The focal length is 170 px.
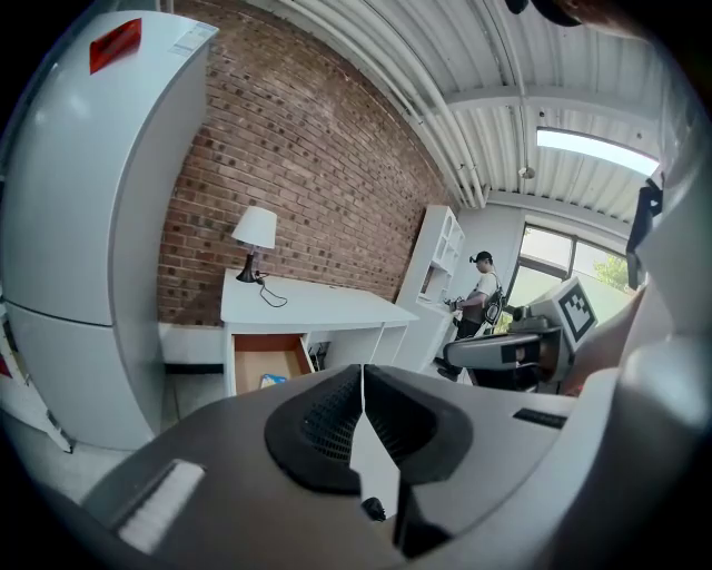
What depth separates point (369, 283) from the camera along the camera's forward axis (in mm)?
1685

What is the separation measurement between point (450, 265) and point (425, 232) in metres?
0.749

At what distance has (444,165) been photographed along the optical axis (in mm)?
1780

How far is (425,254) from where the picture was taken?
1.800 m

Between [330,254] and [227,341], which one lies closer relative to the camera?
[227,341]

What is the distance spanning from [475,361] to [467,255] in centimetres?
288.6

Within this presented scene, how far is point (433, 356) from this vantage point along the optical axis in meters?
1.881

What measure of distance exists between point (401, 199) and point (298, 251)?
117.8 centimetres

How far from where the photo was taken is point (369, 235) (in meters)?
1.490

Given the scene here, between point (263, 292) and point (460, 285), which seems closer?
point (263, 292)

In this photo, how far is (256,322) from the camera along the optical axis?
18.54 inches

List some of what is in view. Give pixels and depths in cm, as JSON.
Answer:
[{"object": "drawer", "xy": [268, 361], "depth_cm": 62.3}]

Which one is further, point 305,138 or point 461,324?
point 461,324

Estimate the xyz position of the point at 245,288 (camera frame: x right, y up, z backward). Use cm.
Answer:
(-51.3, -2.9, -66.7)

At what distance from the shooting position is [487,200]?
227.0cm

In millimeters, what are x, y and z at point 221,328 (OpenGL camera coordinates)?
(-878, -297, -872)

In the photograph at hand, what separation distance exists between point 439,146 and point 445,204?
90.2 centimetres

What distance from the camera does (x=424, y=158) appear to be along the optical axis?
1645 mm
